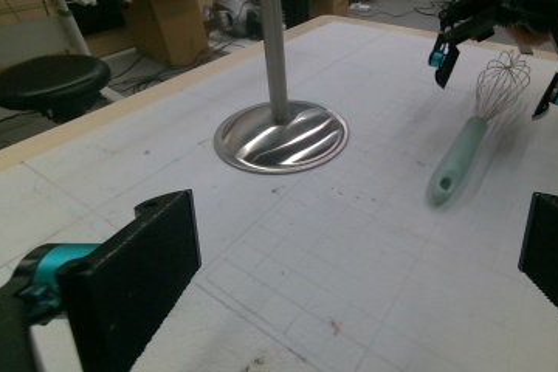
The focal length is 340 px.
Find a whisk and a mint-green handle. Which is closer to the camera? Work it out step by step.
Whisk: pixel (504, 78), depth ≈ 49.2 cm
Mint-green handle: pixel (450, 174), depth ≈ 29.2 cm
Depths: 29.2 < 49.2
Answer: mint-green handle
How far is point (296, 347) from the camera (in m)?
0.200
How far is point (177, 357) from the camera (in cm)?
19.6
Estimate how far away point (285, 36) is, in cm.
63.4
